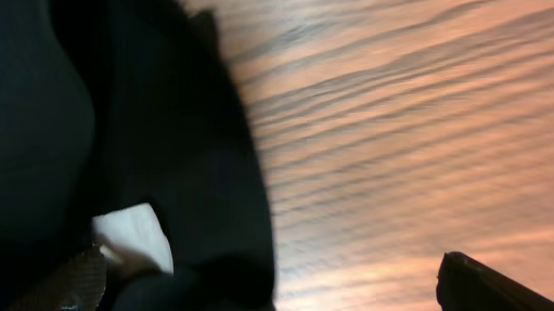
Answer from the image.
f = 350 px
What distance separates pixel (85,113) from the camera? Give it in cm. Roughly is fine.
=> 15 cm
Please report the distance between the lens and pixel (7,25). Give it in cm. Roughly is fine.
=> 14 cm
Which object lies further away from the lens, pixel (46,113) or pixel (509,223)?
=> pixel (509,223)
